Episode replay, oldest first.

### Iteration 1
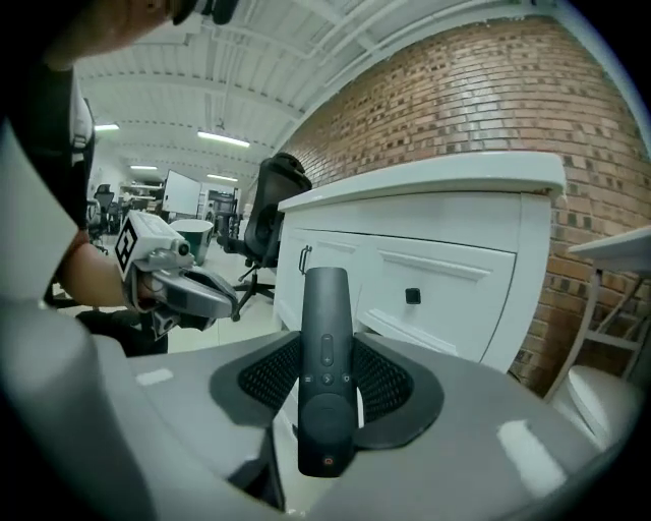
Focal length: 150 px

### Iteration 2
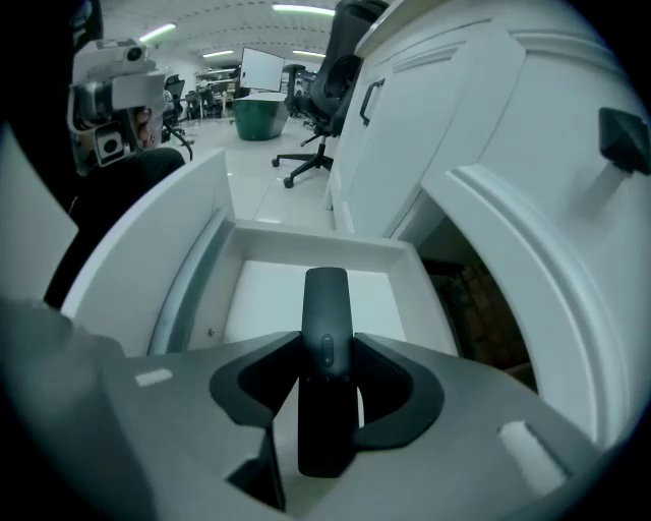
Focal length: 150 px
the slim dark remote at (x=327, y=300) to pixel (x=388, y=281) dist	0.146 meters
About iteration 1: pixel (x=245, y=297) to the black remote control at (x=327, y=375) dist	1.218 meters
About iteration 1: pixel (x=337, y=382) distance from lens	0.084 meters
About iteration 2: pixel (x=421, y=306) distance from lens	0.158 meters
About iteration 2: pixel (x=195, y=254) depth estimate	0.095 meters
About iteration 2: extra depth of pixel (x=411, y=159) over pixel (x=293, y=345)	0.072 meters
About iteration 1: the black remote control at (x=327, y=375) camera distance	0.085 meters
